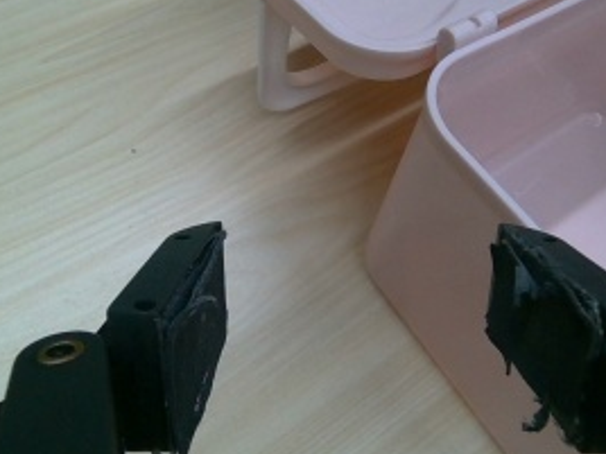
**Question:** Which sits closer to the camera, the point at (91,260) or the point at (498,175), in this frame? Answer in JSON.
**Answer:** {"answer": "point at (91,260)"}

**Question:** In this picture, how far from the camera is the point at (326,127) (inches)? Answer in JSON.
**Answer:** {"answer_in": 11.7}

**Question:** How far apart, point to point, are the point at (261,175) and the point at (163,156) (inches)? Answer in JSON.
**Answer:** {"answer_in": 2.2}

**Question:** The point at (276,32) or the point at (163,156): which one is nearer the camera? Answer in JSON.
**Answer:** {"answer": "point at (276,32)"}

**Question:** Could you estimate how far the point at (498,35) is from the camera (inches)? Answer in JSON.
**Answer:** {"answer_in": 6.4}

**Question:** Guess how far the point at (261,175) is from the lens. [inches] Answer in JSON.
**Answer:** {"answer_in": 11.0}

